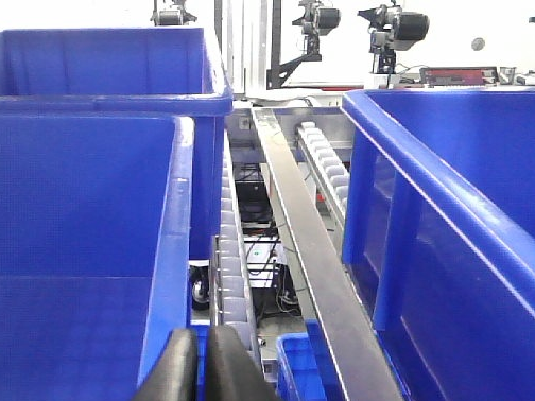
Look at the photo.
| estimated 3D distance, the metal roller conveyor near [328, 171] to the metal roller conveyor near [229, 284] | 33.9cm |
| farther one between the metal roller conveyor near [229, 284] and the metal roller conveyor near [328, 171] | The metal roller conveyor near [328, 171] |
